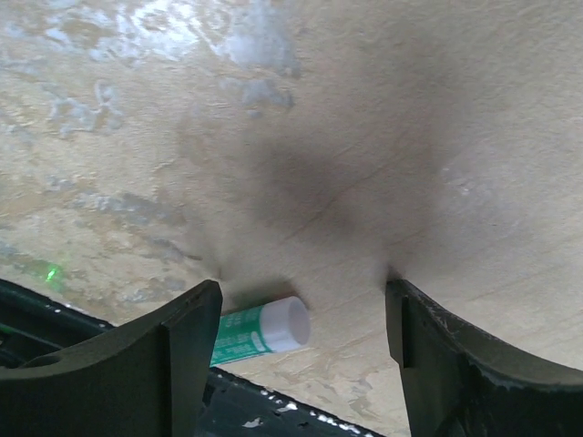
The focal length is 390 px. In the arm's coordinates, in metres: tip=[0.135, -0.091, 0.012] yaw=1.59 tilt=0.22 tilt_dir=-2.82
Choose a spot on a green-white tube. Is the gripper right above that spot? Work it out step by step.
Green-white tube: at (259, 330)
Spot straight below the gripper: (309, 279)
Gap right in the image ≈ -0.017 m
Gap up in the image ≈ -0.014 m
Image right, in the arm's axes = (cos(yaw), sin(yaw)) = (cos(1.59), sin(1.59)) = (-0.019, 1.000)
Image up, in the arm's axes = (-sin(yaw), cos(yaw)) = (-1.000, -0.019)
Move = gap right · image right + gap up · image up = -0.017 · (-0.019, 1.000) + (-0.014) · (-1.000, -0.019) = (0.014, -0.017) m
New position = tip + move = (0.135, -0.091) + (0.014, -0.017) = (0.149, -0.108) m
Distance to move = √(0.014² + (-0.017)²) = 0.022 m
Lined up (within 0.02 m)? 0.022 ≥ 0.02, so no
